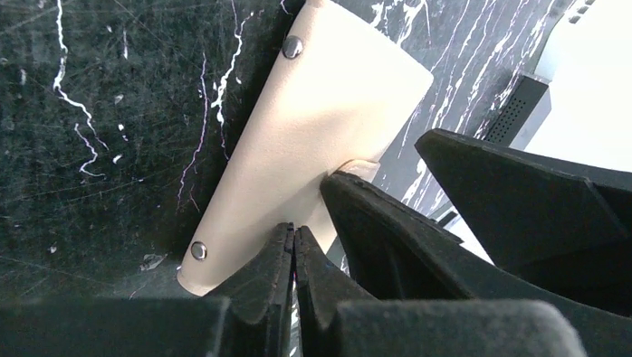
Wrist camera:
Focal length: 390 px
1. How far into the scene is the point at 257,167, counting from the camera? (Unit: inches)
Approximately 5.0 inches
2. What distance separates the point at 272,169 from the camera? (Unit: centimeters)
Approximately 13.0 centimeters
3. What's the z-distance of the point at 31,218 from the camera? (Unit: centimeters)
Approximately 9.0 centimeters
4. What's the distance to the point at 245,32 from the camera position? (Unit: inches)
Approximately 4.3 inches
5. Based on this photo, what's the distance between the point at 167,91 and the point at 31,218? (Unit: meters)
Approximately 0.045 meters
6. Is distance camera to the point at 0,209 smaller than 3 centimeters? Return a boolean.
False
